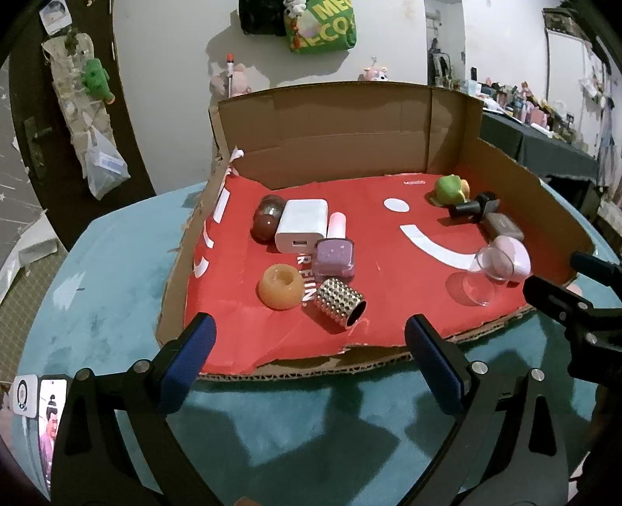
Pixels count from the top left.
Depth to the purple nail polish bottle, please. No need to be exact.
192 millimeters.
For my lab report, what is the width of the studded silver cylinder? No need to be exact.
24 millimeters.
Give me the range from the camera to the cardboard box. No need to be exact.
271 millimeters.
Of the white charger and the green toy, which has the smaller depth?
The white charger.
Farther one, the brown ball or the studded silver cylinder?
The brown ball.
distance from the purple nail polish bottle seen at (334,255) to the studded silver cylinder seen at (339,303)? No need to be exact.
48 millimeters.
